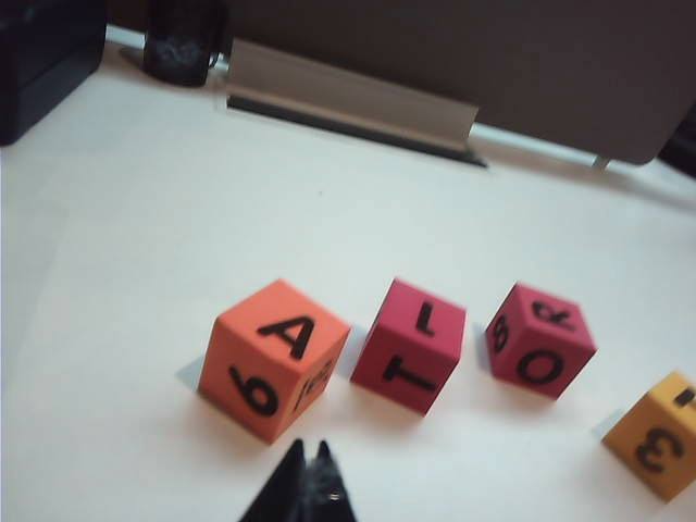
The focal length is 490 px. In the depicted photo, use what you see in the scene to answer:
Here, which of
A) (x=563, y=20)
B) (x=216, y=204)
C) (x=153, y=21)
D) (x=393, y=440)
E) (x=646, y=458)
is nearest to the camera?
(x=393, y=440)

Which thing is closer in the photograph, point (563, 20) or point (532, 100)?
point (563, 20)

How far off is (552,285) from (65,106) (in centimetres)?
49.6

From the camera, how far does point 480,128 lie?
0.870 metres

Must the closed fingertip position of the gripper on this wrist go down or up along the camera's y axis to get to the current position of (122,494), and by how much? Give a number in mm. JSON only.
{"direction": "down", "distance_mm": 61}

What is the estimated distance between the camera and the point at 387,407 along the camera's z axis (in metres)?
0.294

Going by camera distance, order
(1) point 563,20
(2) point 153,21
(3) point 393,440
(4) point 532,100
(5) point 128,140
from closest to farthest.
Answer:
1. (3) point 393,440
2. (5) point 128,140
3. (2) point 153,21
4. (1) point 563,20
5. (4) point 532,100

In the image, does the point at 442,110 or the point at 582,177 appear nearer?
the point at 442,110

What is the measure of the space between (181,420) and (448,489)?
0.143 metres

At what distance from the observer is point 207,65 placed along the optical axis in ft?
1.983

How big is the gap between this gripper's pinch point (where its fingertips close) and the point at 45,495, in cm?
16.8

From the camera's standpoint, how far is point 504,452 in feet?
0.967

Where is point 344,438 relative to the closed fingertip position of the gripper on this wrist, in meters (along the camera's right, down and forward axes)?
(0.002, 0.057, 0.172)

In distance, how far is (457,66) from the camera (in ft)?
2.350

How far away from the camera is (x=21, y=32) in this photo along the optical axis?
34.7 cm

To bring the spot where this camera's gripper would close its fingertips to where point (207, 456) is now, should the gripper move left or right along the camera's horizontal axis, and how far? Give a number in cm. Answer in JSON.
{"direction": "left", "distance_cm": 6.2}

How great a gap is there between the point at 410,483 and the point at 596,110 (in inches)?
29.28

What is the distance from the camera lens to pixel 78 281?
29.8cm

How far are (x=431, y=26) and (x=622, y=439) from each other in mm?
568

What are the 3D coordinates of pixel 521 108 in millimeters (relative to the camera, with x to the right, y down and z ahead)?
(257, -241, 776)

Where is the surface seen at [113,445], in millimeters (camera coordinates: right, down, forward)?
(-111, 83, 226)

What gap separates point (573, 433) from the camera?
32.7cm

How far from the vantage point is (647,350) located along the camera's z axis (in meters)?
0.441

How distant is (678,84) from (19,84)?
89.3cm

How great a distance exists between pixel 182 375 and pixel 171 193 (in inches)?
7.50

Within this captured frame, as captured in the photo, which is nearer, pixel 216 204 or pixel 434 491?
pixel 434 491

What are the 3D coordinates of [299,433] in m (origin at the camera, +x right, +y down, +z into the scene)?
(-0.030, 0.090, 0.261)
